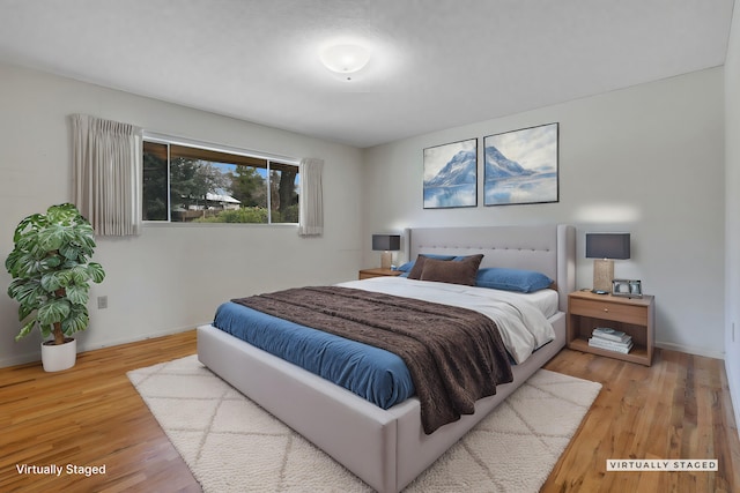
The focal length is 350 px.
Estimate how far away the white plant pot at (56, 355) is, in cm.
296.7
